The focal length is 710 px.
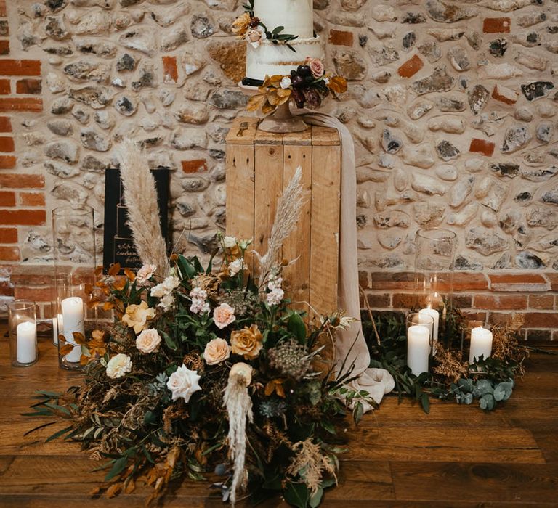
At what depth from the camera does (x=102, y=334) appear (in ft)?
8.48

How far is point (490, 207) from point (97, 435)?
197cm

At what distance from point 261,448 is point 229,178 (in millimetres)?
981

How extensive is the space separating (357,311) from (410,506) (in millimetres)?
875

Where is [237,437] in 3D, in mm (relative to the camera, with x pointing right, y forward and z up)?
(-114, 1968, -507)

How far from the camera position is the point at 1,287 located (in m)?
3.45

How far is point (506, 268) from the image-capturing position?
3.35 meters

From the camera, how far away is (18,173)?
330cm

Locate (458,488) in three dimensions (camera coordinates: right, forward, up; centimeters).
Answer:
(58, 231, -76)

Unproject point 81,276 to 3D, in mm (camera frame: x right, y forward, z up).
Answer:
(-884, 3189, -103)

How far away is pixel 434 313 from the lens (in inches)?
118

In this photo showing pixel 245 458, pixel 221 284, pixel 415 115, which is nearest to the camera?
pixel 245 458

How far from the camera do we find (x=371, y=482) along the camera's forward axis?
7.68ft

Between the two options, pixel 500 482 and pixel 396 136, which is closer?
pixel 500 482

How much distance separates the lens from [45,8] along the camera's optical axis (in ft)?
10.1

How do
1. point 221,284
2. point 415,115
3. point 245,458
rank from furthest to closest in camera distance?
point 415,115, point 221,284, point 245,458

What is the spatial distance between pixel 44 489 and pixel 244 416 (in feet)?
2.52

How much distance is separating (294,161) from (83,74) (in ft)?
3.83

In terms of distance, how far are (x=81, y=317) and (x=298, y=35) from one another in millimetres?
1508

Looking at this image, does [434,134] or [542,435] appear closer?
[542,435]

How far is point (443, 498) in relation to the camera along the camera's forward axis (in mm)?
2262

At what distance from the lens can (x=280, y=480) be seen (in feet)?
7.54

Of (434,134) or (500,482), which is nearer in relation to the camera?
(500,482)
